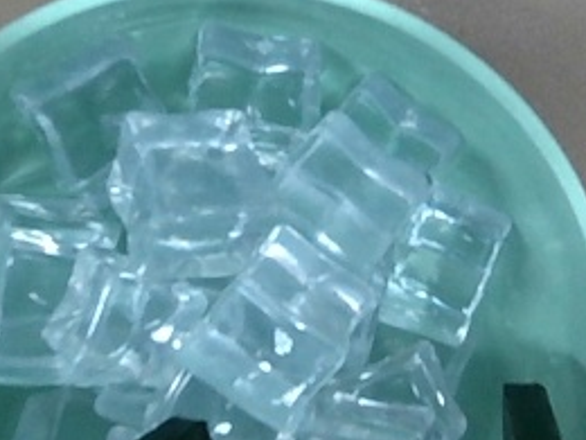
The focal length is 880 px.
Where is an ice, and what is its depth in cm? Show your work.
Position in the image: (32, 235)
Endpoints: (24, 384), (56, 200)
Size in pixels = sqrt((56 - 24)^2 + (384 - 200)^2) = 187 px
True size ≈ 3.4 cm
Depth = focal length * true size / size in pixels = 880 * 3.4 / 187 = 16.0 cm
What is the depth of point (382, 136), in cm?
16.4
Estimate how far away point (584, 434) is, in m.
0.153
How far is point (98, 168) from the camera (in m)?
0.160
